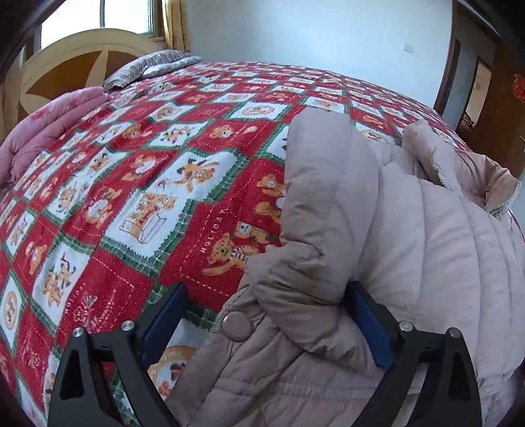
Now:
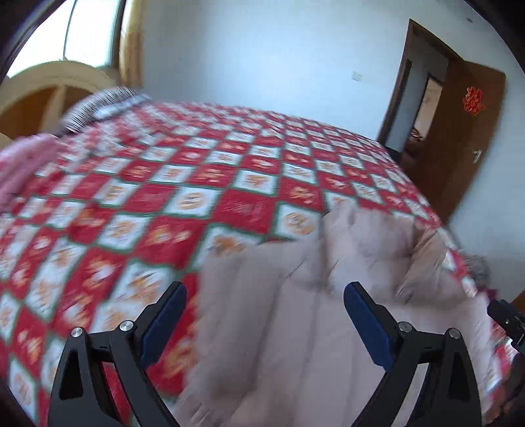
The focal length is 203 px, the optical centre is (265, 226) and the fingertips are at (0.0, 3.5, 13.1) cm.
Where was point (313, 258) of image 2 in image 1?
[401, 160]
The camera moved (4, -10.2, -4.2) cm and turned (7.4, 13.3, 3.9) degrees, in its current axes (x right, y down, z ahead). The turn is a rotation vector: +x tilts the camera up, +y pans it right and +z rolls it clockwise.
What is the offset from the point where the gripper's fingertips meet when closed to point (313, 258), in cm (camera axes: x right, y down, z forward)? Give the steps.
Same point in image 1: (401, 160)
Lens distortion: too large to triangulate
Depth ≈ 26.5 cm
Right of the camera ≈ 6.5 cm
Down from the camera ≈ 4.3 cm
From the fingertips = (right, down, depth) - fingertips = (6.5, 4.3, 26.5) - (0.0, 3.5, 13.1) = (6.5, 0.8, 13.4) cm
Between the fingers? no
